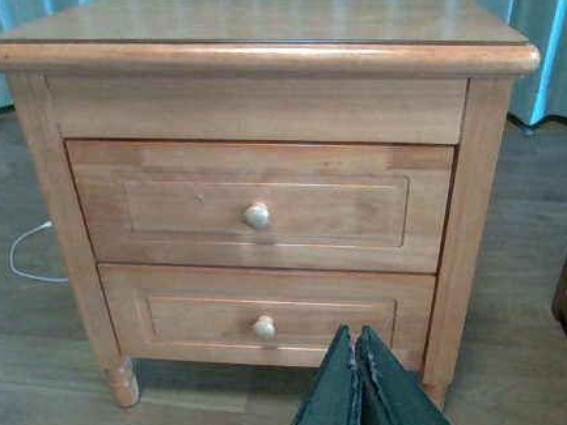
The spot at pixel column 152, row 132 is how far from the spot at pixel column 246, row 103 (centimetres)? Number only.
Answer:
9.6
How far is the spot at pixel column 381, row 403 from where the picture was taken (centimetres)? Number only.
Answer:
7.5
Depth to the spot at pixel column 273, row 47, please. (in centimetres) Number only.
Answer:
43.2
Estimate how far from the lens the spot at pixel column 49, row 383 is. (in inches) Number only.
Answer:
30.6
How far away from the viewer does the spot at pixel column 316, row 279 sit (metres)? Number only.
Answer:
0.564
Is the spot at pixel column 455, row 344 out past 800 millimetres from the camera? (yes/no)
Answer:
no
